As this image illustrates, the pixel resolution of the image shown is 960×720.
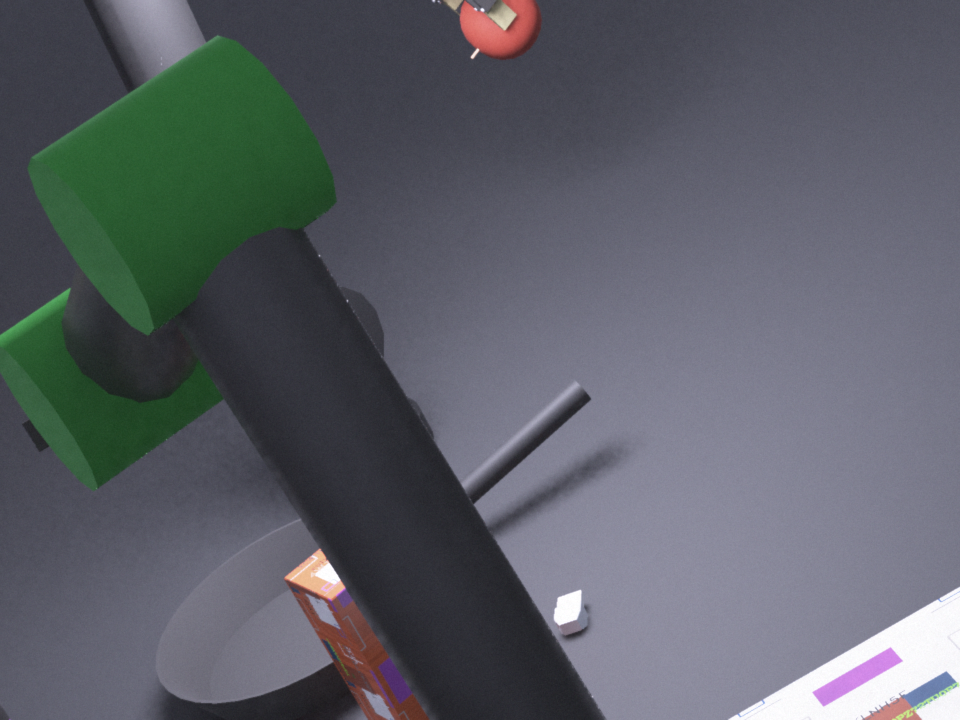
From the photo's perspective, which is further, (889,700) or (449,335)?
(449,335)

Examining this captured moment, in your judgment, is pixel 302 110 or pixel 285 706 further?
pixel 302 110

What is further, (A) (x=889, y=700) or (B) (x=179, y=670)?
(B) (x=179, y=670)

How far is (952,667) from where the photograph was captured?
165.9 cm

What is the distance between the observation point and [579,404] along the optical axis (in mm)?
2045

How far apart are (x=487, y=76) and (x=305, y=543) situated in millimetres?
940

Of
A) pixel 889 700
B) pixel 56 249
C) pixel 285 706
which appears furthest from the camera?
pixel 56 249

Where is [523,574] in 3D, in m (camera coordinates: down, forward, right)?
(0.166, 1.987, 0.034)

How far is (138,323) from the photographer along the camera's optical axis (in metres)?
1.190

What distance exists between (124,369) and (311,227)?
1.481 m

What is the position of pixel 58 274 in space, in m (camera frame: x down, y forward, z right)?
(-0.100, 2.996, -0.492)

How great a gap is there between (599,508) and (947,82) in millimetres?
622

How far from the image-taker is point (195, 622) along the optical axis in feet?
6.848

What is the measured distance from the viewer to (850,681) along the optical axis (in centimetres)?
169.4

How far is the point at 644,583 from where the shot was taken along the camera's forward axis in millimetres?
1902

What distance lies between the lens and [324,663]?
1.999m

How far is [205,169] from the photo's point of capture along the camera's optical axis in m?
1.147

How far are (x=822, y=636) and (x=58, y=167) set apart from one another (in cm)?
78.7

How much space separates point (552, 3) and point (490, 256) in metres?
0.614

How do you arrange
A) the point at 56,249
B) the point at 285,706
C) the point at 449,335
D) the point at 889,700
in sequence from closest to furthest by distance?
the point at 889,700
the point at 285,706
the point at 449,335
the point at 56,249

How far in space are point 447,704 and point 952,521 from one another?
65.5cm

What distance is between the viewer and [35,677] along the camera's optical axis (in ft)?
7.207

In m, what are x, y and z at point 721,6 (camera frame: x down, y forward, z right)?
(-0.384, 2.784, 0.262)
